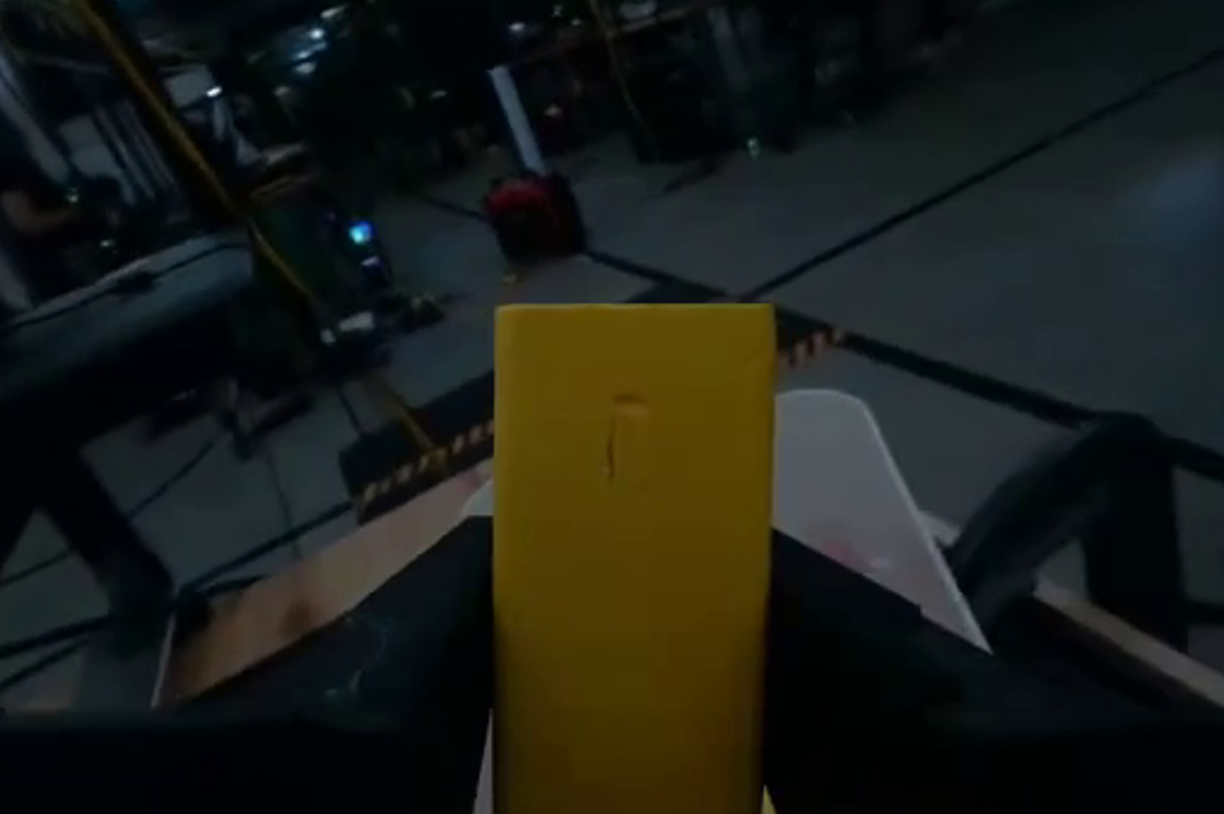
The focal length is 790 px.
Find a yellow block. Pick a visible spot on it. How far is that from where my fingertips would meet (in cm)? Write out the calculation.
Where the fingertips would meet: at (616, 546), depth: about 10.9 cm
Yellow block: at (632, 384), depth: about 8.4 cm
Forward = object depth - fingertip depth = 8.4 - 10.9 = -2.5 cm
Right of the fingertips: about -0.1 cm
Down from the fingertips: about -2.2 cm
Distance = sqrt(forward^2 + right^2 + down^2) = sqrt((-2.5)^2 + (-0.1)^2 + (-2.2)^2) = 3.3 cm
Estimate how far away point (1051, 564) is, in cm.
23.8
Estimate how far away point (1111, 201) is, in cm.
233.8
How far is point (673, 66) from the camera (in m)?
4.235
